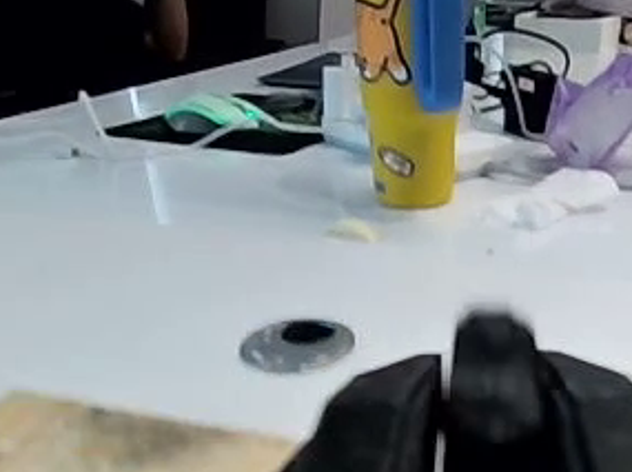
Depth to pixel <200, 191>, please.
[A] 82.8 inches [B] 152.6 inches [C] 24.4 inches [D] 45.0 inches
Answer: C
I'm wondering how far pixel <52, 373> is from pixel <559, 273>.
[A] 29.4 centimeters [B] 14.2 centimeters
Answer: A
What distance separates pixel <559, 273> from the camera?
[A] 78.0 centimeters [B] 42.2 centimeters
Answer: B
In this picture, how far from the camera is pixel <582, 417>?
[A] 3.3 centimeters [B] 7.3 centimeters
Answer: B
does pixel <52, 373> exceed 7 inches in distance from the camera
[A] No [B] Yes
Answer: B
